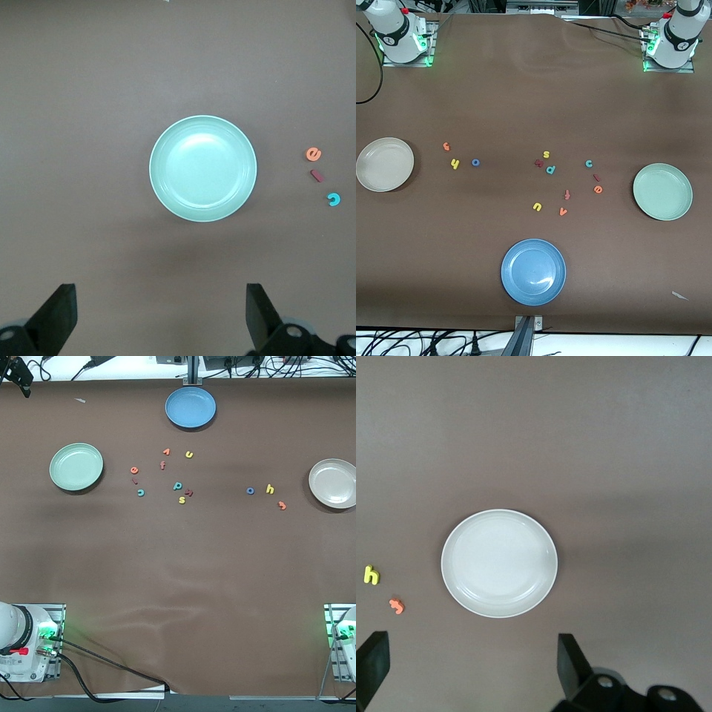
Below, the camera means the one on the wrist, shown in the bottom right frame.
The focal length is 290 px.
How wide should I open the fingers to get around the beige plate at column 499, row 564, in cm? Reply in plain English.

That'd be about 19.9 cm.

